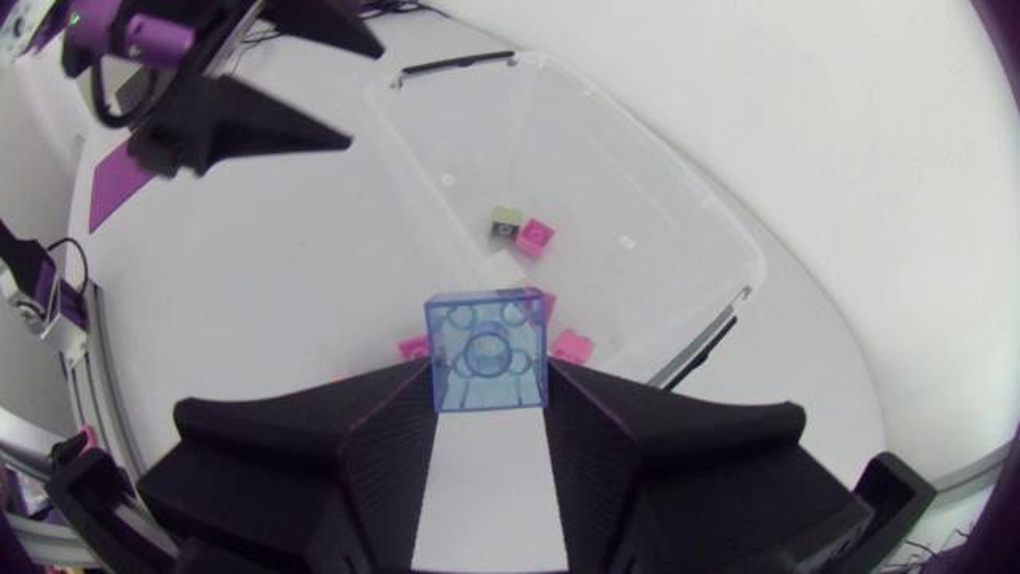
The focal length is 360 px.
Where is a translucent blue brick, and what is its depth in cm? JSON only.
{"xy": [486, 324], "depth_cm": 9.5}
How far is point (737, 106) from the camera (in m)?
0.434
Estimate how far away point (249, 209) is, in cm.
37.7
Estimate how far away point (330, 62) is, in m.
0.575
